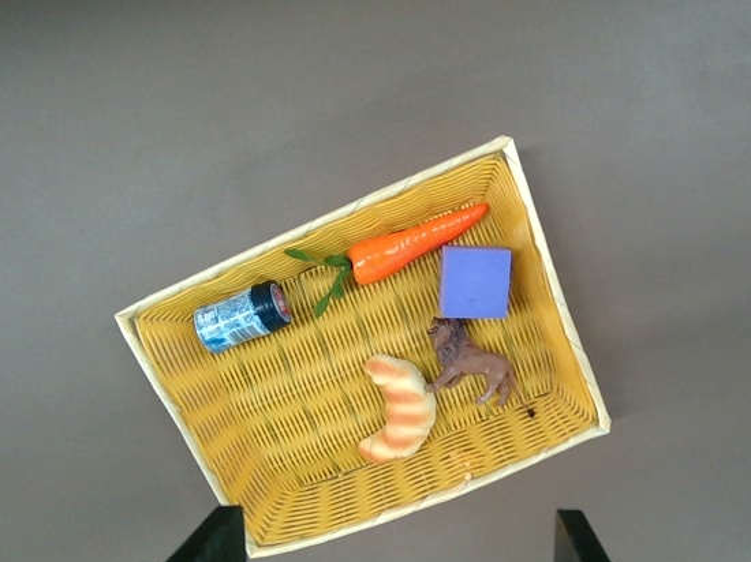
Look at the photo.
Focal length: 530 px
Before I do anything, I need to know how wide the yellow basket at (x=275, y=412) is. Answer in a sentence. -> It's about 38.1 cm across.
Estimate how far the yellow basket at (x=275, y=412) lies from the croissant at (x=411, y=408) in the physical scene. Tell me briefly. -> Around 15.2 cm.
